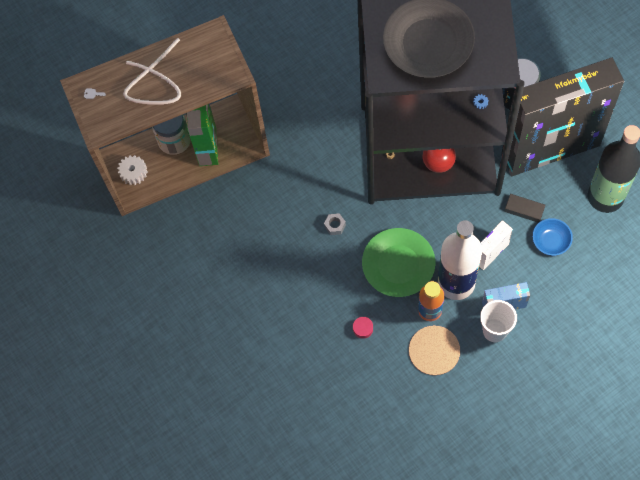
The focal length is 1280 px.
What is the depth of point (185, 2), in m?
2.865
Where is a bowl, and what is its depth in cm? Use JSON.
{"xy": [552, 236], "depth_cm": 262.2}
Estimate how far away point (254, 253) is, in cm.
264.3
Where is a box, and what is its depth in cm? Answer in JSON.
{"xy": [564, 115], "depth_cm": 247.4}
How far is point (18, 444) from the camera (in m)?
2.523
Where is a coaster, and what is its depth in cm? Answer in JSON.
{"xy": [434, 350], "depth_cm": 254.7}
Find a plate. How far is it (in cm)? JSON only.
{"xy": [398, 262], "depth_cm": 261.7}
